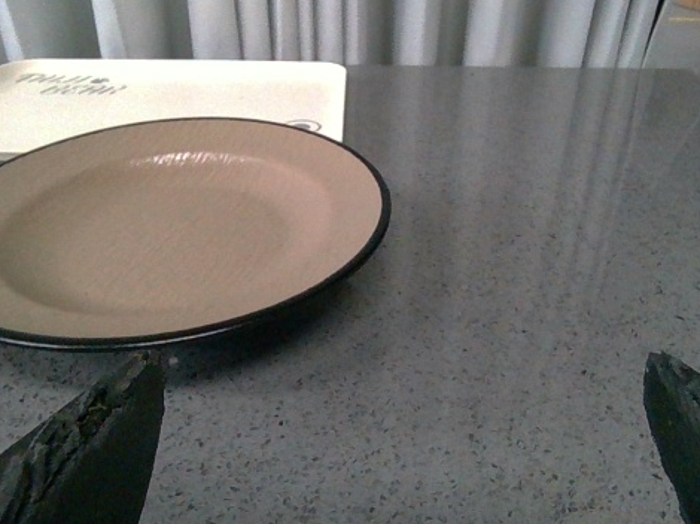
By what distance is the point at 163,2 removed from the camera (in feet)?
2.28

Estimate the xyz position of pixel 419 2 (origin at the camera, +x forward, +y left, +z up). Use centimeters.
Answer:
(67.8, -8.1, 30.3)

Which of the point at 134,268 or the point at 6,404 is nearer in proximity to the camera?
the point at 6,404

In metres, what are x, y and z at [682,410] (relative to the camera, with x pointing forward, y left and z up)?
(0.091, -0.050, -0.022)

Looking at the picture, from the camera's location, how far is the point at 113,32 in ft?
2.18

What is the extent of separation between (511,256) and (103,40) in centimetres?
56.2

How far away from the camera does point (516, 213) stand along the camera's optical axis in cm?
39.4

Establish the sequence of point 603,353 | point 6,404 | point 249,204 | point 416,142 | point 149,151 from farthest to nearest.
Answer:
point 416,142, point 149,151, point 249,204, point 603,353, point 6,404

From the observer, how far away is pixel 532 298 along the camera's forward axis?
0.31m

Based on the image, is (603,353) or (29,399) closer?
(29,399)

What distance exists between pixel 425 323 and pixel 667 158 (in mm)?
308

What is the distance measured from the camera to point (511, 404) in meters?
0.25

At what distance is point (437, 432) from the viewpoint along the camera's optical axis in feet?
0.77

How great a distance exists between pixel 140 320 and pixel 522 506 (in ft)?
0.50

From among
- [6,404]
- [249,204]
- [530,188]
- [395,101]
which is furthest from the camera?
[395,101]

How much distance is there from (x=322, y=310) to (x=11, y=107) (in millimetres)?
441

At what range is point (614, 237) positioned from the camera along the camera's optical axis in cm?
36.9

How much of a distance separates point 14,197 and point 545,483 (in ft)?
0.95

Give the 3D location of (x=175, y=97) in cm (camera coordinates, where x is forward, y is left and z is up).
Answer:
(58.8, 17.6, 16.6)

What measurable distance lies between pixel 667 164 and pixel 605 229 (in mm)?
141

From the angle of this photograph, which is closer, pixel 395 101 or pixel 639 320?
pixel 639 320

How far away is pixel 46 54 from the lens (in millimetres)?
703

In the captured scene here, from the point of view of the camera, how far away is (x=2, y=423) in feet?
0.78
